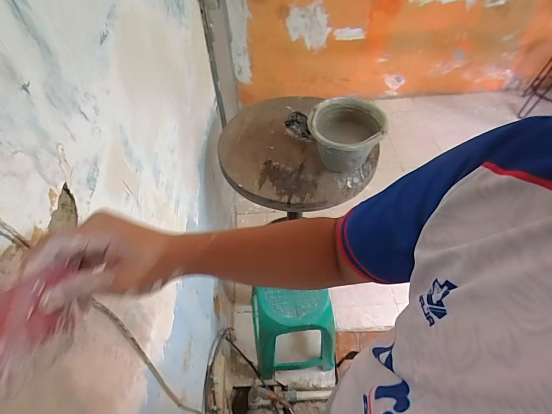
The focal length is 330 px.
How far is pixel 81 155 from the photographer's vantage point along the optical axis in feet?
1.407

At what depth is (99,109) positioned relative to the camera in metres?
0.482

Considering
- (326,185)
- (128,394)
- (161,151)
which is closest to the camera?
(128,394)

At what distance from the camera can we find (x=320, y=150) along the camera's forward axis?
1111 mm

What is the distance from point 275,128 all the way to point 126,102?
837 millimetres

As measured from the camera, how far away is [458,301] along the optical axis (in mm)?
239

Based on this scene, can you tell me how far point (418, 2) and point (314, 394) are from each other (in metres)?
2.422

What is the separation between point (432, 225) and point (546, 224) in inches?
3.19

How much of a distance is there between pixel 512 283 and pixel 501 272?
0.035 ft

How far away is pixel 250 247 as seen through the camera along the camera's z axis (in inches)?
16.09

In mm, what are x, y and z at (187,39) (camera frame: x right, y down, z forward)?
(-306, -582, 1150)

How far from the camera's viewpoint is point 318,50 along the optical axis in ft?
8.455

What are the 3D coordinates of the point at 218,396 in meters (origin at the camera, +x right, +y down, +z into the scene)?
(-0.178, 0.585, 1.025)

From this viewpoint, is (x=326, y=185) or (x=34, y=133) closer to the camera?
(x=34, y=133)

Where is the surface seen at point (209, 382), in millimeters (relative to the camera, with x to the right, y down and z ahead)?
(-205, 539, 1020)

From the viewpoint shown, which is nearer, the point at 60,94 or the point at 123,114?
the point at 60,94

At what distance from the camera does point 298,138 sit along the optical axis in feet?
4.299

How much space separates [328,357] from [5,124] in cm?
133.4

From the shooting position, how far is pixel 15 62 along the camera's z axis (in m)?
0.325

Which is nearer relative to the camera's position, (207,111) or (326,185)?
(326,185)

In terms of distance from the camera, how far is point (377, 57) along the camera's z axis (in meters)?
2.547

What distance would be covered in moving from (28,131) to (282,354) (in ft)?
4.947

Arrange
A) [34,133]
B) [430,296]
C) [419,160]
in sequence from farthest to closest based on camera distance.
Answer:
1. [419,160]
2. [34,133]
3. [430,296]
